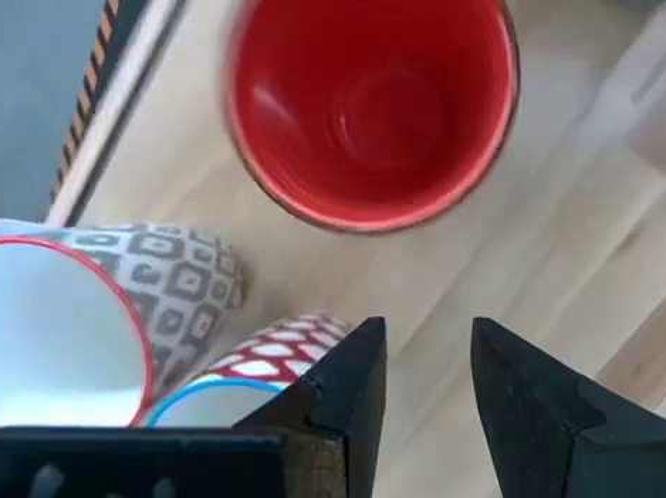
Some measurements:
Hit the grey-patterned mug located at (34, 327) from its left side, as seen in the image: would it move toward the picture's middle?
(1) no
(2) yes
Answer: 2
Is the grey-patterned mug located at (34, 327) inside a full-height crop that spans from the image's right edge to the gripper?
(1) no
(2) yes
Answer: 1
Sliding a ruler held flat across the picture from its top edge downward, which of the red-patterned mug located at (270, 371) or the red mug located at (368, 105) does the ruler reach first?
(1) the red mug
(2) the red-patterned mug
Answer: 1
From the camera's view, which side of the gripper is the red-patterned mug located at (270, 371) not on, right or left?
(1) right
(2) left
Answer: 1
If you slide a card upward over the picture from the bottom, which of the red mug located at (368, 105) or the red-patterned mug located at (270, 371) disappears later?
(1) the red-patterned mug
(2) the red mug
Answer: 2
